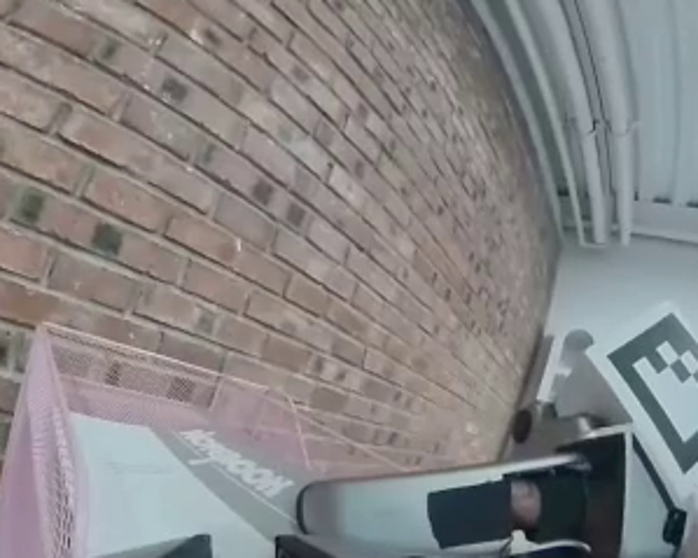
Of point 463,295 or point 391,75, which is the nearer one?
point 391,75

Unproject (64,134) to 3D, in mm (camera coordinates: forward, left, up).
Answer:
(332, 317, 196)

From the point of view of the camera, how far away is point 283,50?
1.920ft

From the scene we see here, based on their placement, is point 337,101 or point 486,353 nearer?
point 337,101

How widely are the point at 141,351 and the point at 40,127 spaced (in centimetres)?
31.5

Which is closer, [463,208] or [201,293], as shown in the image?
[201,293]

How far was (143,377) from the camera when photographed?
408 millimetres

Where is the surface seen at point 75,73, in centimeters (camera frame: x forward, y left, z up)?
(33.8, 30.4, 27.8)

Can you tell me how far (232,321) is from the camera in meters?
0.530

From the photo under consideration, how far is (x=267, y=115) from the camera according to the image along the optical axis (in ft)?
1.852

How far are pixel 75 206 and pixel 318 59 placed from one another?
513 mm

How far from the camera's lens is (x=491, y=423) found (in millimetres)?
1777

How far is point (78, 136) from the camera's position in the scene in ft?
1.135

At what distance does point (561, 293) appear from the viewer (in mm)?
2506

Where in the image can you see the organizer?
(40, 456)

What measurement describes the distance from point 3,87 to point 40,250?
20.4 centimetres

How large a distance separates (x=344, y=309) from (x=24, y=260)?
0.573 metres

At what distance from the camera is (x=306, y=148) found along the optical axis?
2.078ft
